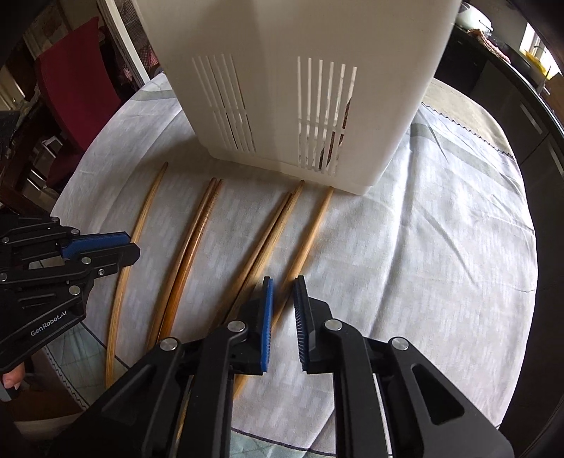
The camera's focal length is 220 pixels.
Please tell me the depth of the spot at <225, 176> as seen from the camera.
16.2 centimeters
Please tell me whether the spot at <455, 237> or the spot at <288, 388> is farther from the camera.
The spot at <455, 237>
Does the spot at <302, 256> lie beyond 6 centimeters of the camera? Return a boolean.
True
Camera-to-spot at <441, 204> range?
14.1 centimeters
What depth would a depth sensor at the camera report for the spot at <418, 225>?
13.7 centimeters
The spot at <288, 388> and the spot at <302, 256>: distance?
8.5 centimeters
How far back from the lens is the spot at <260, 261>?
13.6 centimeters
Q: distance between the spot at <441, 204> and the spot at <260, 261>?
15.0 centimeters
